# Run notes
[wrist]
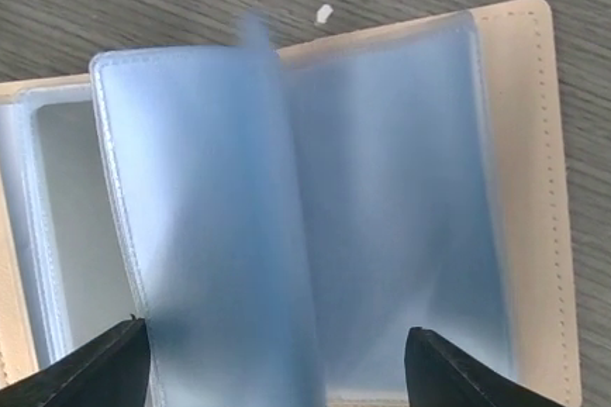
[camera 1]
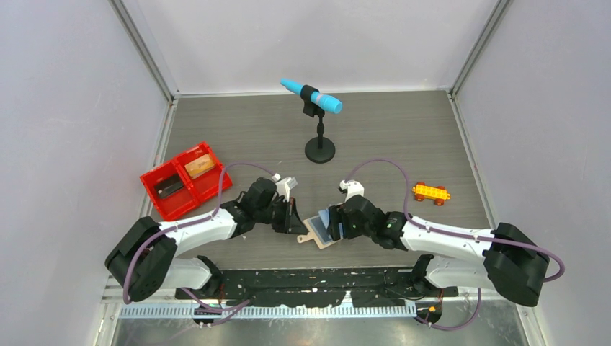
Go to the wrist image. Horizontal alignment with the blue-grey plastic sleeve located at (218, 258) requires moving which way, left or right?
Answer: left
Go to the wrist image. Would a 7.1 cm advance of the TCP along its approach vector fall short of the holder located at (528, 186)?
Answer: nope
